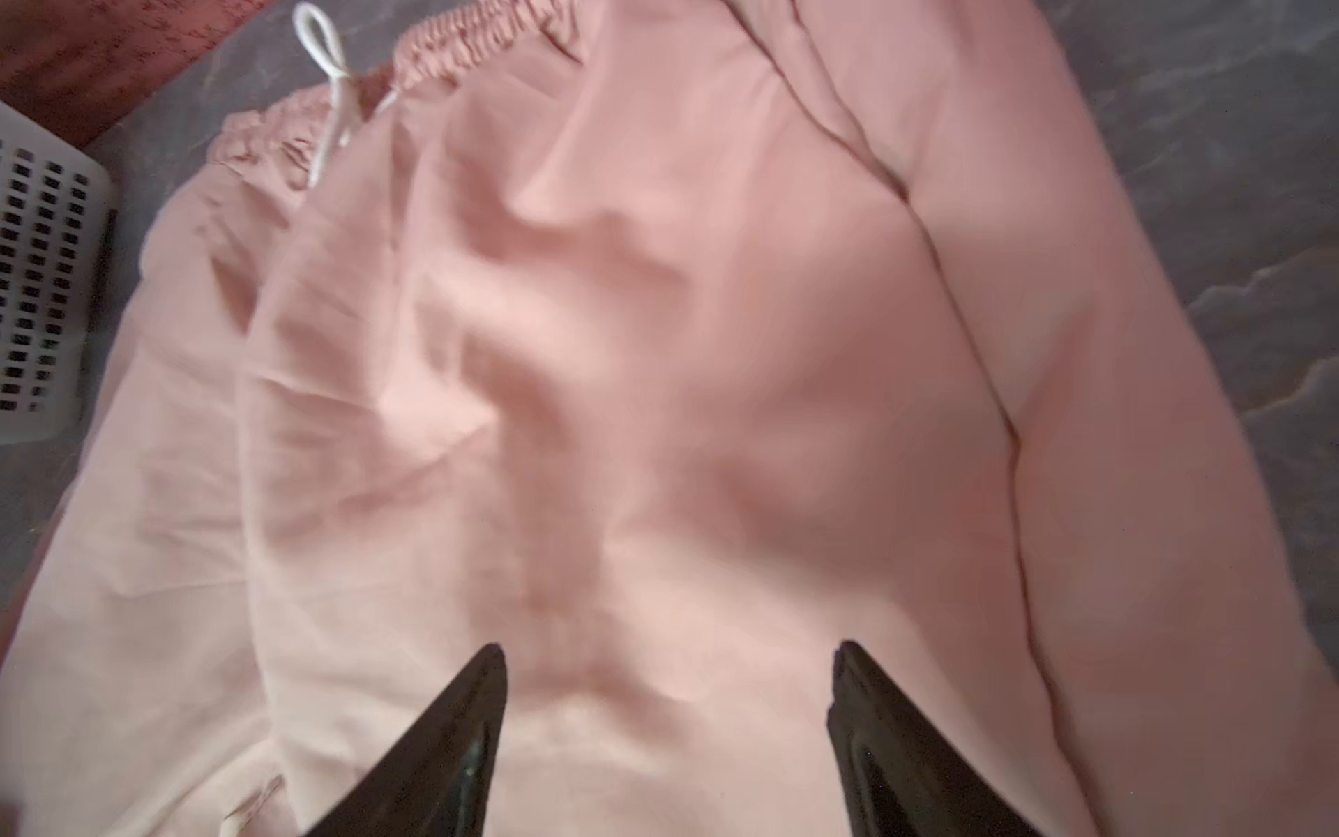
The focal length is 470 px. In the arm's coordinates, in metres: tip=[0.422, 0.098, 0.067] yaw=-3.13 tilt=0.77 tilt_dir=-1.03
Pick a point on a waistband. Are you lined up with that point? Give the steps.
Waistband: at (457, 39)
Going straight down, the gripper lands at: (717, 628)
Offset right in the picture ≈ -0.107 m
Offset up in the picture ≈ 0.213 m
Picture right, in the arm's axes = (cos(yaw), sin(yaw)) = (cos(-3.13), sin(-3.13)) = (-1.000, -0.012)
Picture up, in the arm's axes = (-sin(yaw), cos(yaw)) = (0.012, -1.000)
Move = offset right · picture right + offset up · picture up = -0.107 · (-1.000, -0.012) + 0.213 · (0.012, -1.000) = (0.110, -0.212) m
Target = tip + move = (0.422, 0.098) + (0.110, -0.212) = (0.532, -0.114) m
Distance to move = √(0.110² + (-0.212)²) = 0.239 m
Lined up (within 0.02 m)? 0.239 ≥ 0.02, so no
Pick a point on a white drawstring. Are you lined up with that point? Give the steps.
White drawstring: at (337, 120)
Going straight down, the gripper lands at: (717, 628)
Offset right in the picture ≈ -0.167 m
Offset up in the picture ≈ 0.189 m
Picture right, in the arm's axes = (cos(yaw), sin(yaw)) = (cos(-3.13), sin(-3.13)) = (-1.000, -0.012)
Picture up, in the arm's axes = (-sin(yaw), cos(yaw)) = (0.012, -1.000)
Move = offset right · picture right + offset up · picture up = -0.167 · (-1.000, -0.012) + 0.189 · (0.012, -1.000) = (0.169, -0.187) m
Target = tip + move = (0.422, 0.098) + (0.169, -0.187) = (0.591, -0.089) m
Distance to move = √(0.169² + (-0.187)²) = 0.252 m
Lined up (within 0.02 m)? 0.252 ≥ 0.02, so no
